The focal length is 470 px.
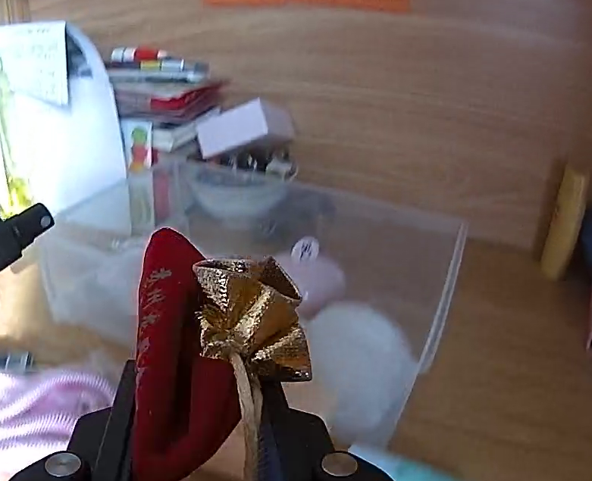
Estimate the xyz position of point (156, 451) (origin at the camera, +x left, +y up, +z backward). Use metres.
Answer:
(0.024, -0.039, -0.077)

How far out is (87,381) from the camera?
0.233 m

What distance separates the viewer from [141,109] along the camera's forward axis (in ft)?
1.292

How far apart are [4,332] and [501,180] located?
45.8 cm

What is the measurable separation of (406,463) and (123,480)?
18.4cm

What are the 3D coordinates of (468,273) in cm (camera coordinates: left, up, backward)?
(-15.6, -2.8, -40.1)

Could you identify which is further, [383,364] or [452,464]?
[452,464]

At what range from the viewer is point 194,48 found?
0.471m

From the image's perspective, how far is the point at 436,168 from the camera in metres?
0.448

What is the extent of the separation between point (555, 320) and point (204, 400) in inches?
13.80

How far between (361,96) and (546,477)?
1.181 ft

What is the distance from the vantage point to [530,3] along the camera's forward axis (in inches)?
13.66

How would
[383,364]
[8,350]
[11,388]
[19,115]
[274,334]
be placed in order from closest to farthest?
[274,334]
[383,364]
[11,388]
[8,350]
[19,115]

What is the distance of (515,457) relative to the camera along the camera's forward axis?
0.754ft

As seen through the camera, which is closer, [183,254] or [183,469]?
[183,469]

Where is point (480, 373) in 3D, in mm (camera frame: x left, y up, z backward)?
(-129, -86, -292)

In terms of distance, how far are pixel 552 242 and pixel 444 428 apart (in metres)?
0.236

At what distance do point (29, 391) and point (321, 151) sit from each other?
0.357m

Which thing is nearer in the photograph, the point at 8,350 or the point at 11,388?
the point at 11,388

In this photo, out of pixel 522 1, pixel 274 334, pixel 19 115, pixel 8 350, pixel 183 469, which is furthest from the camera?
pixel 19 115

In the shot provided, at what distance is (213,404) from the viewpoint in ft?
0.292

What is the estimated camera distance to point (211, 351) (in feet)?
0.316

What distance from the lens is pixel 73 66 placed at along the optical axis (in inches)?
14.56
